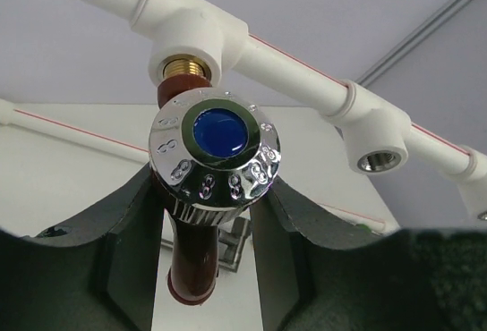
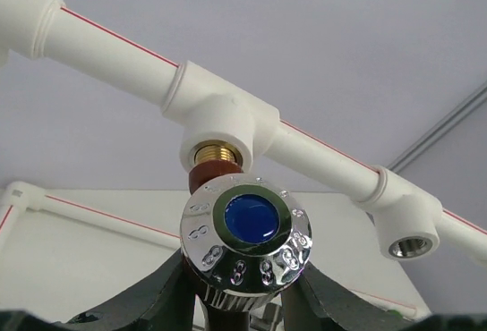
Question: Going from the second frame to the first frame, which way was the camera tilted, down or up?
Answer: down

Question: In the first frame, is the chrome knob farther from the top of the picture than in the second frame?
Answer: no

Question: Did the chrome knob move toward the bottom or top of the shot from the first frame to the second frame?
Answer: bottom

